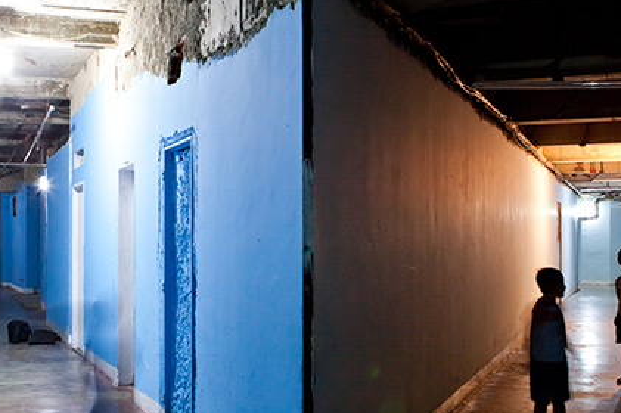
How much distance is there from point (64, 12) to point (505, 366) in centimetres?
693

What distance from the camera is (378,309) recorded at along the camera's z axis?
492 cm

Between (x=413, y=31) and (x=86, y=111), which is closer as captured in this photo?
(x=413, y=31)

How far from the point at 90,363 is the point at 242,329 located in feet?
18.1

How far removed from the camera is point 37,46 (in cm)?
878

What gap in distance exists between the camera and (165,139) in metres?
6.37

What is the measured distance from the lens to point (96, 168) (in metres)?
9.23

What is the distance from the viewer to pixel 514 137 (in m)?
10.6

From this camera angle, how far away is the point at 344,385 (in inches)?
171

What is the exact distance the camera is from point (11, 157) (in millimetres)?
20436

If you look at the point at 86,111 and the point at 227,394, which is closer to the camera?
the point at 227,394

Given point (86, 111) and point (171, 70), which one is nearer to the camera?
point (171, 70)

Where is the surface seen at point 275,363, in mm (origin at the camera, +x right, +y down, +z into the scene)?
(-207, 915, 4279)

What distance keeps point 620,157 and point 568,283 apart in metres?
8.96

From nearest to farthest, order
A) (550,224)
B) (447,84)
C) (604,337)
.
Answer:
(447,84)
(604,337)
(550,224)

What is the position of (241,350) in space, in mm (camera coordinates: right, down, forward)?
(-451, 933, 4759)

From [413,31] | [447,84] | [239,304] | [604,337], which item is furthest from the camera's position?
[604,337]

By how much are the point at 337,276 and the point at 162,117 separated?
294 centimetres

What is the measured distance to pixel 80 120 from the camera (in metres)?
10.5

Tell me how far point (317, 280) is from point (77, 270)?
24.4ft

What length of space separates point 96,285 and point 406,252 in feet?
16.3

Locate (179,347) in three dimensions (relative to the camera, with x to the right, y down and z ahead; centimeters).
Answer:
(-111, 119, 616)

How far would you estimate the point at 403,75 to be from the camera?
5527 mm
